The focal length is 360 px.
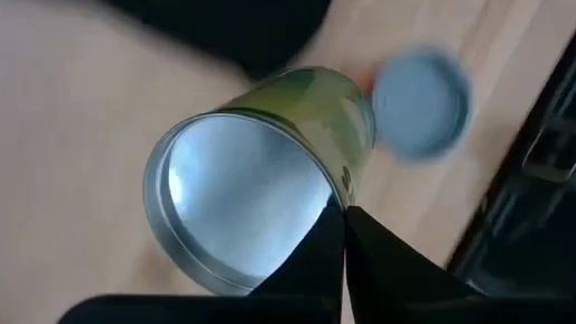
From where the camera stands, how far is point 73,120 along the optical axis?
24.3cm

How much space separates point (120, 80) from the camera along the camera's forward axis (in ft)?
0.80

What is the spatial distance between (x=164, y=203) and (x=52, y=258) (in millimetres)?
175

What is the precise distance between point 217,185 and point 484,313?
0.11 metres

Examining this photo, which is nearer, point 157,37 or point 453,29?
point 157,37

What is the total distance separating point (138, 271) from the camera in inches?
10.51

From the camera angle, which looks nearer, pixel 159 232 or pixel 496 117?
pixel 159 232

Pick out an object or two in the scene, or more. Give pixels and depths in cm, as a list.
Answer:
- tilted can [270,165]: 12.8 cm
- blue-topped can [421,103]: 20.7 cm

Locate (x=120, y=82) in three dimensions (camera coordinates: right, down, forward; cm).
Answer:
(-11.1, -5.3, 24.5)

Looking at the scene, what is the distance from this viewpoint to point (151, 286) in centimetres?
27.1

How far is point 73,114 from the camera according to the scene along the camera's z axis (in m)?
0.24

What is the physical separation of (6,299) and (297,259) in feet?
0.89

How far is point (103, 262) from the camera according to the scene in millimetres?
261

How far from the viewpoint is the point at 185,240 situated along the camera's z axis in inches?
5.40

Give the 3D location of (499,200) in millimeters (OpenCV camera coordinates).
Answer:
(191, 35, 318)

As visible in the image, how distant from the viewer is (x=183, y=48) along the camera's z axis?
0.783 ft

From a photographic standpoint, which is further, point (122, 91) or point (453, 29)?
point (453, 29)

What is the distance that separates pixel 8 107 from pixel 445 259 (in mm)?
352
